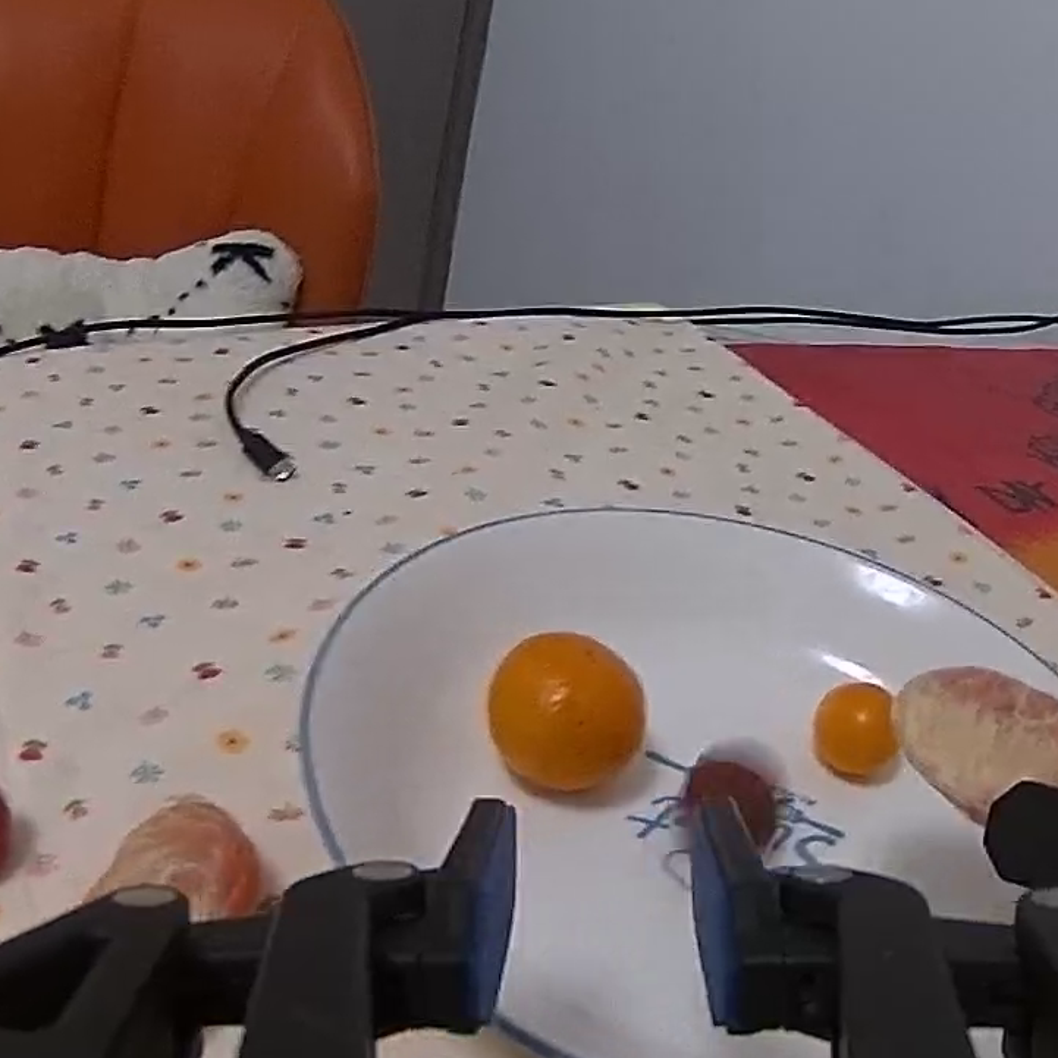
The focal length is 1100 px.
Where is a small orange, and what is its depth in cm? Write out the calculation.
Position in the image: (856, 728)
Edge pixels: (848, 683), (861, 782)
Apparent size = sqrt((861 - 848)^2 + (782 - 683)^2) = 100 px
Actual size: about 2.7 cm
Depth = focal length * actual size / apparent size = 1100 * 2.7 / 100 = 29.7 cm
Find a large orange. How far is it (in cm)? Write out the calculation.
Position in the image: (565, 709)
Edge pixels: (567, 633), (567, 799)
Apparent size = 799 - 633 = 166 px
Actual size: about 4.0 cm
Depth = focal length * actual size / apparent size = 1100 * 4.0 / 166 = 26.5 cm
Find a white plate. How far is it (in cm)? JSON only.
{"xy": [402, 641], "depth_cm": 26.6}
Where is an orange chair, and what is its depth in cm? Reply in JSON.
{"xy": [93, 131], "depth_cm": 77.5}
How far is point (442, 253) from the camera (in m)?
1.887
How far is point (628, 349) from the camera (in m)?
0.574
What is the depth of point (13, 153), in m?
0.747
